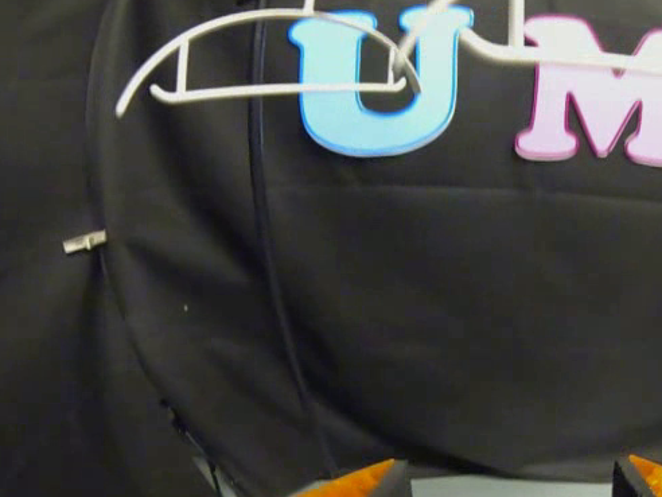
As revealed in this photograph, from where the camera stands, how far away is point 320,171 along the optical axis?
783 mm

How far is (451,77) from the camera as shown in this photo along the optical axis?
67.3 centimetres

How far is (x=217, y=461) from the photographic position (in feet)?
3.437

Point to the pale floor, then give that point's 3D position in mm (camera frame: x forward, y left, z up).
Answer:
(458, 490), at (982, -284, -761)

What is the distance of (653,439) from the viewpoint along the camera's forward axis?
2.449 feet

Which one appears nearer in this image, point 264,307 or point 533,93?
point 533,93

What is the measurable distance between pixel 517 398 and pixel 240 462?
791 millimetres

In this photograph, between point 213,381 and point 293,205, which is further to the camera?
point 213,381

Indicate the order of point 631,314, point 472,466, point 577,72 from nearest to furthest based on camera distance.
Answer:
point 577,72, point 631,314, point 472,466

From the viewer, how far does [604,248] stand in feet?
2.168

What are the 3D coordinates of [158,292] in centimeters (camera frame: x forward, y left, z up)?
(97.5, 42.8, -10.7)

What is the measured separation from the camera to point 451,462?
975 millimetres

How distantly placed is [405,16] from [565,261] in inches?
23.59

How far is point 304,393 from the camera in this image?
672 millimetres

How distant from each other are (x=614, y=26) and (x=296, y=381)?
2.922 feet

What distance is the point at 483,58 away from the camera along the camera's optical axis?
2.124ft

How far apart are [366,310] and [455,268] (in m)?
0.200

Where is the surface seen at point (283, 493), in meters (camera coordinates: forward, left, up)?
(1.085, 0.218, -0.783)
